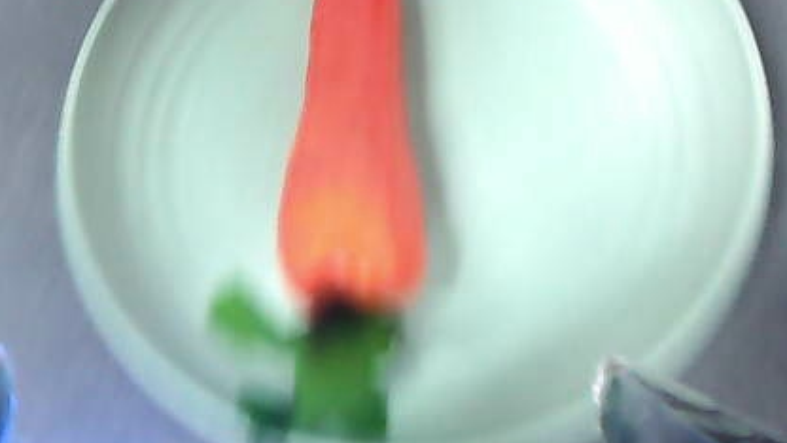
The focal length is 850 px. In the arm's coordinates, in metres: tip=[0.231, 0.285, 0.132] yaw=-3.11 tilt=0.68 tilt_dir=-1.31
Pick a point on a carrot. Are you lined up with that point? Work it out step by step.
Carrot: at (352, 226)
Going straight down, the gripper lands at: (382, 421)
Error right in the image: about -0.003 m
Error up in the image: about 0.046 m
Image right, in the arm's axes = (cos(yaw), sin(yaw)) = (cos(-3.11), sin(-3.11)) = (-1.000, -0.032)
Image up, in the arm's axes = (-sin(yaw), cos(yaw)) = (0.032, -1.000)
Move = error right * image right + error up * image up = -0.003 * (-1.000, -0.032) + 0.046 * (0.032, -1.000) = (0.004, -0.046) m
Goal = tip + move = (0.231, 0.285) + (0.004, -0.046) = (0.235, 0.239) m
Length of the move = sqrt(0.004^2 + (-0.046)^2) = 0.046 m
Lined up (within 0.02 m)? 0.046 >= 0.02, so no
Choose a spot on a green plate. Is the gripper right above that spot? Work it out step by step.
Green plate: at (591, 105)
Going straight down, the gripper lands at: (382, 421)
Error right in the image: about 0.065 m
Error up in the image: about 0.092 m
Image right, in the arm's axes = (cos(yaw), sin(yaw)) = (cos(-3.11), sin(-3.11)) = (-1.000, -0.032)
Image up, in the arm's axes = (-sin(yaw), cos(yaw)) = (0.032, -1.000)
Move = error right * image right + error up * image up = 0.065 * (-1.000, -0.032) + 0.092 * (0.032, -1.000) = (-0.062, -0.094) m
Goal = tip + move = (0.231, 0.285) + (-0.062, -0.094) = (0.169, 0.191) m
Length of the move = sqrt((-0.062)^2 + (-0.094)^2) = 0.113 m
Lined up (within 0.02 m)? 0.113 >= 0.02, so no
